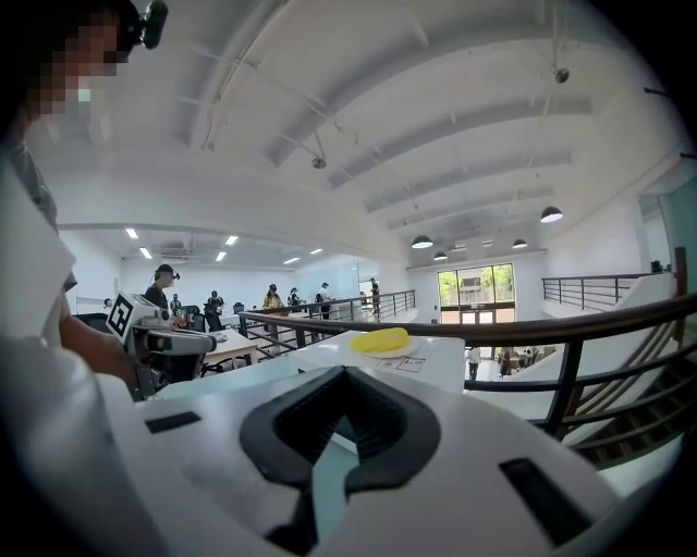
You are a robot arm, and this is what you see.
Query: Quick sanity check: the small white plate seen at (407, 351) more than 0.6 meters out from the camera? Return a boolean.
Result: false
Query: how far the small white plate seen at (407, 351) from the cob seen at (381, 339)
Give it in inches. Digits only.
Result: 2.7
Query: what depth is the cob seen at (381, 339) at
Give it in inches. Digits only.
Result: 15.3
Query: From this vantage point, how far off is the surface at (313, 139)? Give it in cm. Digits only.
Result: 204.7
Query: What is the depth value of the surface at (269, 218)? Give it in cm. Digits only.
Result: 251.0
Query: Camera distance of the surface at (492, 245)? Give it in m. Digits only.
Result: 4.683
